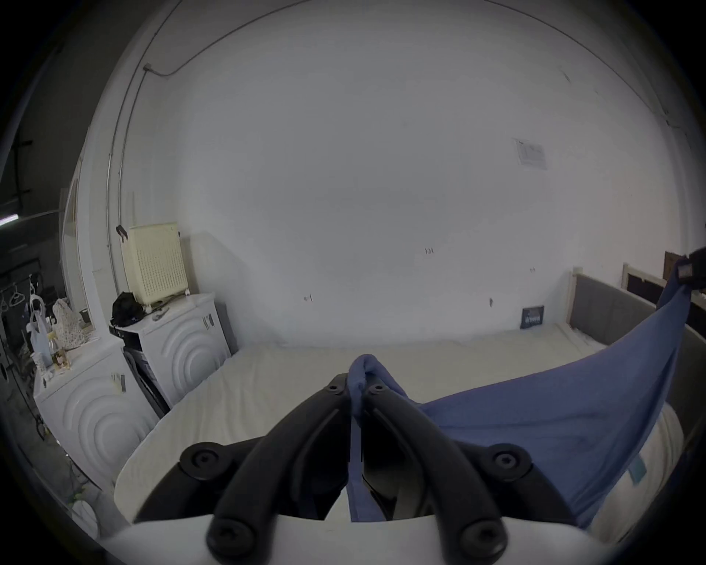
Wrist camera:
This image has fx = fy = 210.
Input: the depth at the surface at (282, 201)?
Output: It's roughly 1.013 meters from the lens.
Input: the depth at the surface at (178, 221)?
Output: It's roughly 1.170 meters from the lens.
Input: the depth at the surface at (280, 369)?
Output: It's roughly 0.887 meters from the lens.
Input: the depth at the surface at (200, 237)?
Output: It's roughly 1.161 meters from the lens.
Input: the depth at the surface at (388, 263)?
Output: It's roughly 1.003 meters from the lens.
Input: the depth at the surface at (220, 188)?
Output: It's roughly 1.049 meters from the lens.
